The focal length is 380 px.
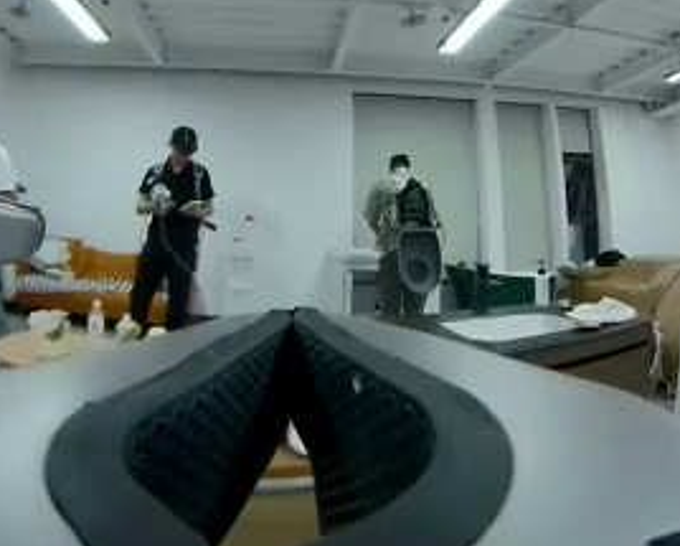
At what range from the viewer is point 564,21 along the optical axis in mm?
2507

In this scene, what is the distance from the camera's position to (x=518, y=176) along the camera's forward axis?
4.259m

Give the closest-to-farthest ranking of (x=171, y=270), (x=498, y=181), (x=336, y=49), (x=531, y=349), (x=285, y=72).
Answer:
(x=531, y=349)
(x=171, y=270)
(x=336, y=49)
(x=285, y=72)
(x=498, y=181)

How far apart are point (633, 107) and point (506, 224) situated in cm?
255.1

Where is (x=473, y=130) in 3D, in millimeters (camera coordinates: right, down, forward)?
(1548, -1516, 4072)

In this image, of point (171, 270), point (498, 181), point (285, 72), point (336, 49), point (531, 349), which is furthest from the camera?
point (498, 181)

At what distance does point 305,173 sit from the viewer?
3730 mm

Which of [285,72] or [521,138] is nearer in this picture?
[285,72]

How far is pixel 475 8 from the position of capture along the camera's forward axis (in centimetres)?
205.3

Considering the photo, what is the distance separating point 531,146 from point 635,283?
6.569ft

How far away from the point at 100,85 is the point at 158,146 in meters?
0.990

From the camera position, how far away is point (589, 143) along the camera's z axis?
4.396 metres

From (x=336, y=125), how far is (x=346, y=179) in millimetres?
566

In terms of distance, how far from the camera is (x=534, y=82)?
3.850m

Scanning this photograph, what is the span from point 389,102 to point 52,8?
11.698 feet

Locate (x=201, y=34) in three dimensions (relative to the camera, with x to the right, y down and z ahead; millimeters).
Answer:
(-1303, -2169, 2946)

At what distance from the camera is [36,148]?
3184 millimetres

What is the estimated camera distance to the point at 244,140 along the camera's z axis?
3.583 metres

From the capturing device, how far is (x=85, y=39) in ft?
9.523

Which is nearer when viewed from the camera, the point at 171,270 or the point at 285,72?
the point at 171,270

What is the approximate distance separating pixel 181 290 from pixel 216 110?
6.610 ft

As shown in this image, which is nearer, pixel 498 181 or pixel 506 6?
pixel 506 6

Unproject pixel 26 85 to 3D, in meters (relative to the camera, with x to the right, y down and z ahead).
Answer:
(-3.469, -1.789, 3.040)
